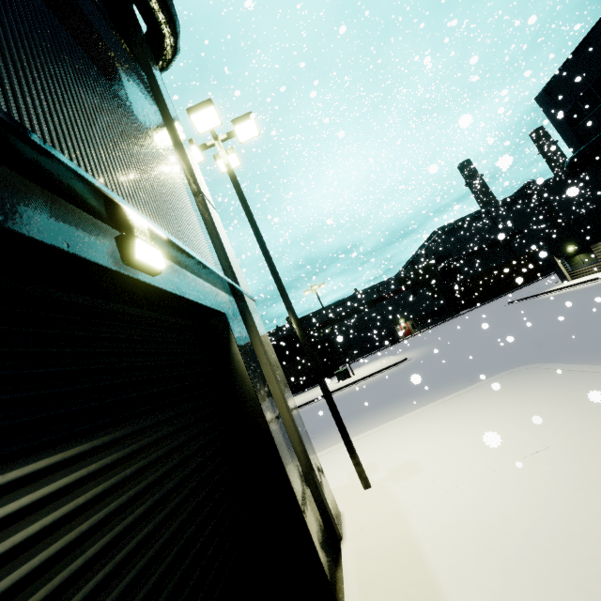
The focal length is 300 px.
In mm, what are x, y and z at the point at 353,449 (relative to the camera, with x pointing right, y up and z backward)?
(1207, -3386, -6836)

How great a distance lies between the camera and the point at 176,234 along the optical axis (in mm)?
4367

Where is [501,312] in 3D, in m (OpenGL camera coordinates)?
(20.48, -1.19, -30.55)

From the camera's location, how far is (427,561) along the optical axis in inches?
160

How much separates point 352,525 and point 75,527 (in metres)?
5.39

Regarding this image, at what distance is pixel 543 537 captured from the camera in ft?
12.0

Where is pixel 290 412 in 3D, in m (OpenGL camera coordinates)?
(-0.19, -2.14, -5.74)

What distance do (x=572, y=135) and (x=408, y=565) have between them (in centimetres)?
3148

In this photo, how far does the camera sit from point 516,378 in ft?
30.7

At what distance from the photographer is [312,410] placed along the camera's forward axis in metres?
21.9

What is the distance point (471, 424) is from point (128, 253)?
8424 millimetres

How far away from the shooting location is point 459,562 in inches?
151

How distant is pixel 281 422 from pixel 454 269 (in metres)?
60.3

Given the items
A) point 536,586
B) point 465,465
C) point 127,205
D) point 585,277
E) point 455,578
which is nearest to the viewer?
point 127,205

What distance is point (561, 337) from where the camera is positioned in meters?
12.7

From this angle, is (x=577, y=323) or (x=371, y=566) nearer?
(x=371, y=566)

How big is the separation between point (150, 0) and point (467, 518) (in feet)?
43.9

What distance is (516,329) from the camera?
18.6 m

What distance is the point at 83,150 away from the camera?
2795mm

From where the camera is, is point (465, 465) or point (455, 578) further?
point (465, 465)

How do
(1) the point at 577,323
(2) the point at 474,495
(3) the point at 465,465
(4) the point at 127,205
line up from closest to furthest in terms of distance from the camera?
(4) the point at 127,205, (2) the point at 474,495, (3) the point at 465,465, (1) the point at 577,323

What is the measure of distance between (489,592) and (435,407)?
7.24 m

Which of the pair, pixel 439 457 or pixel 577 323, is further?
pixel 577 323
